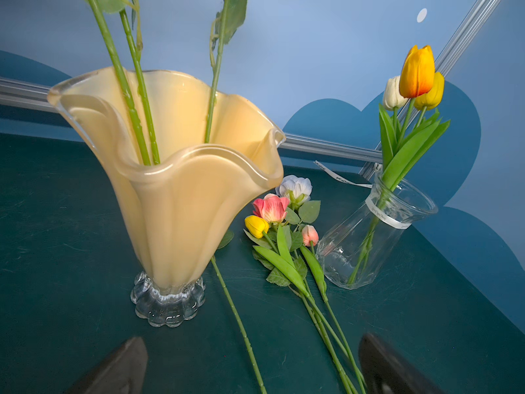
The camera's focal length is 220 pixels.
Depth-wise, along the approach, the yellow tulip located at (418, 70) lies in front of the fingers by 20 cm.
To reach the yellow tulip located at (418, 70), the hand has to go right.
